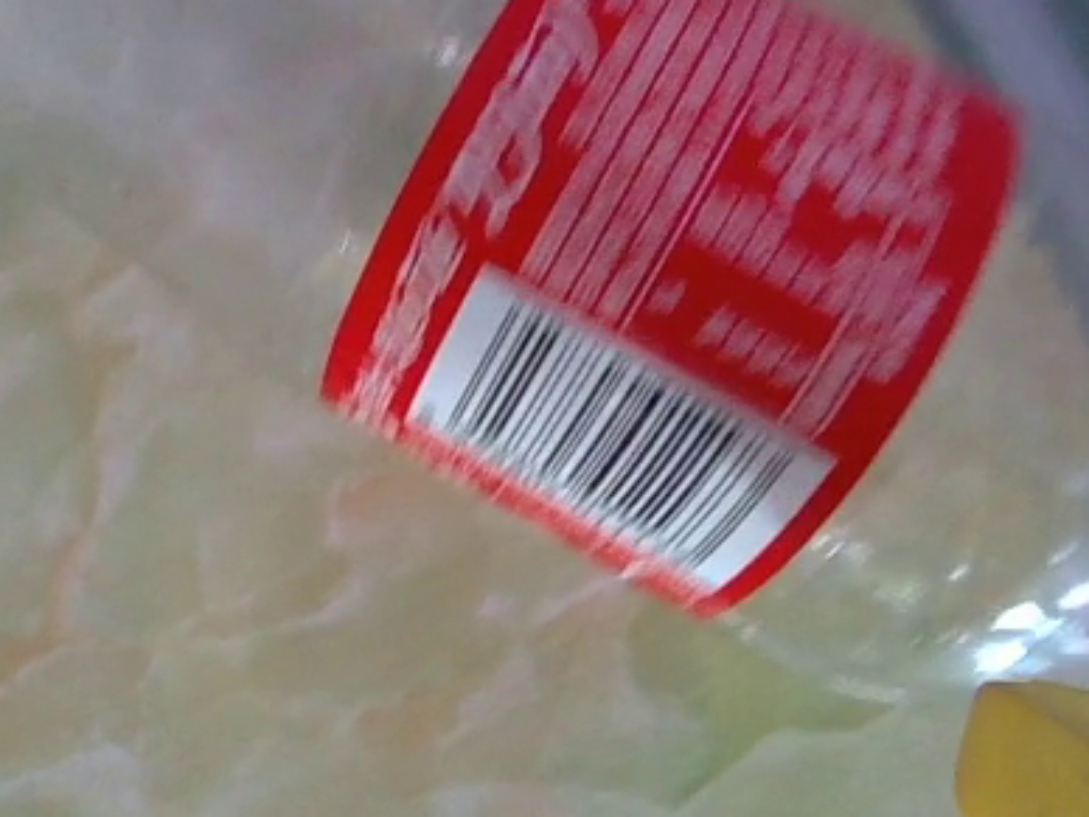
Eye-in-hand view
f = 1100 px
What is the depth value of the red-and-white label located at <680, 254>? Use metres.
0.090
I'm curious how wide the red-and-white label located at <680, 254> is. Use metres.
0.045
